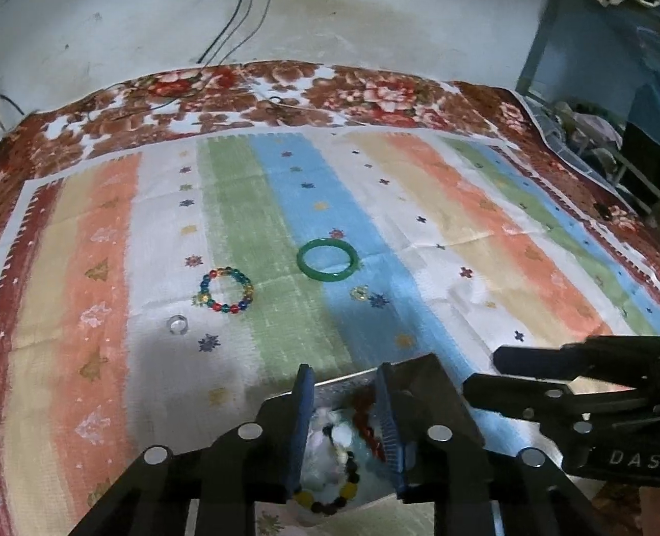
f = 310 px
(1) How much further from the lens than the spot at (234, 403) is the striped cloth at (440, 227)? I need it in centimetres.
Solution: The striped cloth at (440, 227) is farther by 23.1 cm.
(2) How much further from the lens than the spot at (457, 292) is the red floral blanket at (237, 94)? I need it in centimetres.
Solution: The red floral blanket at (237, 94) is farther by 38.0 cm.
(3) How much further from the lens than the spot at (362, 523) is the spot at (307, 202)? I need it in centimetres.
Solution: The spot at (307, 202) is farther by 28.8 cm.
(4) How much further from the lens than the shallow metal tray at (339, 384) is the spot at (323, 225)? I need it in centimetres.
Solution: The spot at (323, 225) is farther by 21.8 cm.
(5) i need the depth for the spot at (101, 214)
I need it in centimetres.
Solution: 39.6 cm.
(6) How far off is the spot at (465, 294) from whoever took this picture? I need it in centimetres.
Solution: About 38.1 cm.
